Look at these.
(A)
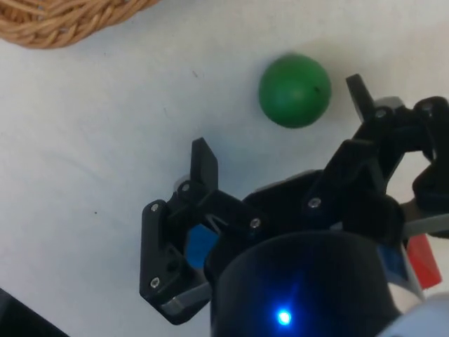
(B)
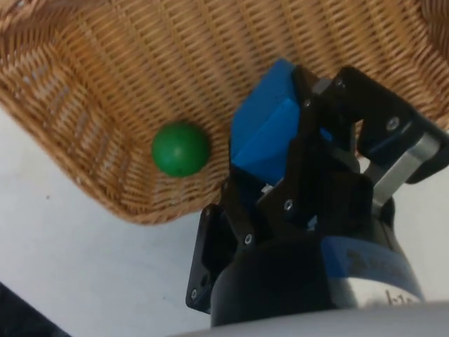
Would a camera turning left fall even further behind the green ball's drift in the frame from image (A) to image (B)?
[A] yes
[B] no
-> [B] no
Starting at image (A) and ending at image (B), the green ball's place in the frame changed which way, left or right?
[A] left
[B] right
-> [A] left
